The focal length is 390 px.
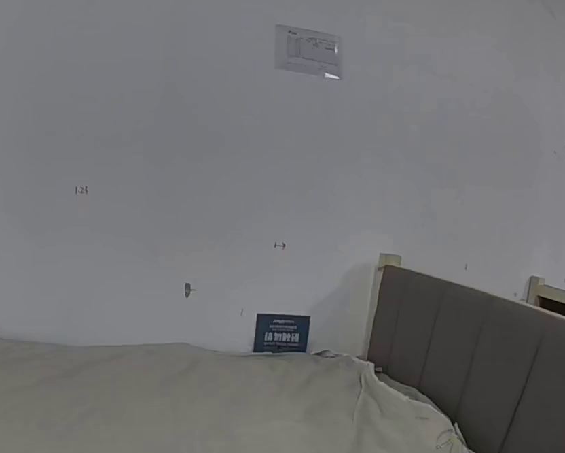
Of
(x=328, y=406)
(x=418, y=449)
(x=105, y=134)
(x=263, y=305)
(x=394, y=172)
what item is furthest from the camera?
(x=394, y=172)

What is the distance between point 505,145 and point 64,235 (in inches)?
65.24

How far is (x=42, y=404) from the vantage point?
23.44 inches

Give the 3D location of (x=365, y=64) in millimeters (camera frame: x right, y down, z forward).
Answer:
(300, -554, 1271)

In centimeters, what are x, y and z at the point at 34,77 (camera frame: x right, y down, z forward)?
(-73.0, -50.9, 99.3)

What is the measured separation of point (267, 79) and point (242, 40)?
15.0 cm

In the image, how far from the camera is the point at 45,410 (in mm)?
576

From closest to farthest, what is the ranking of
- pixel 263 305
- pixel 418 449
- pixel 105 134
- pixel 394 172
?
1. pixel 418 449
2. pixel 105 134
3. pixel 263 305
4. pixel 394 172

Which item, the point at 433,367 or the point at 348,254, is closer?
the point at 433,367

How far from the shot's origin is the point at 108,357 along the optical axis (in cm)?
90.9

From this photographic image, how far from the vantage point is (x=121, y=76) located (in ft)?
3.504

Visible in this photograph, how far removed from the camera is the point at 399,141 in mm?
1306

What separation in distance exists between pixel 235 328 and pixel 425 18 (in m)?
1.344

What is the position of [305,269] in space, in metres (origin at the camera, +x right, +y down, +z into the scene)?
(0.074, 0.134, 1.228)

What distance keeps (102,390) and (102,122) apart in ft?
2.543

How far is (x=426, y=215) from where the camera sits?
1339mm

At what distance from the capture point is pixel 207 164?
1141mm

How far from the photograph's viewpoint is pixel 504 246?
1.448 m

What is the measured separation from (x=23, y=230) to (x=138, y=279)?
15.71 inches

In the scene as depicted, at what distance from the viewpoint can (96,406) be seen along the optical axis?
2.091 feet

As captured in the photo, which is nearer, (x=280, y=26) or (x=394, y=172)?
(x=280, y=26)

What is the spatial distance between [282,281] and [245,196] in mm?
287
